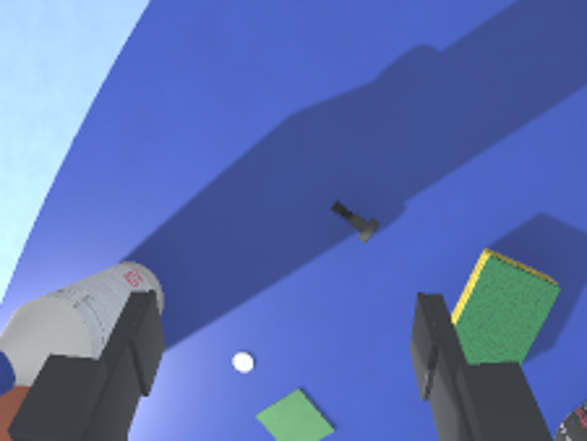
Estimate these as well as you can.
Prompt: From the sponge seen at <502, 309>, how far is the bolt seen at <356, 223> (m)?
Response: Just about 0.124 metres.

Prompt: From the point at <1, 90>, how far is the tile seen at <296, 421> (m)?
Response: Just about 1.232 metres.

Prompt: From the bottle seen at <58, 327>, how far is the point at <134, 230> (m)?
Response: Just about 0.144 metres.

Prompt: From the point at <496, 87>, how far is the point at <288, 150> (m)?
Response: Just about 0.166 metres.

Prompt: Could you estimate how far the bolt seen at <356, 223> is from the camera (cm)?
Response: I'd say 38.8 centimetres.

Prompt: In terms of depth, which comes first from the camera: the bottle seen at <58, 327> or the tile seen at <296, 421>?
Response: The bottle is nearer the lens.

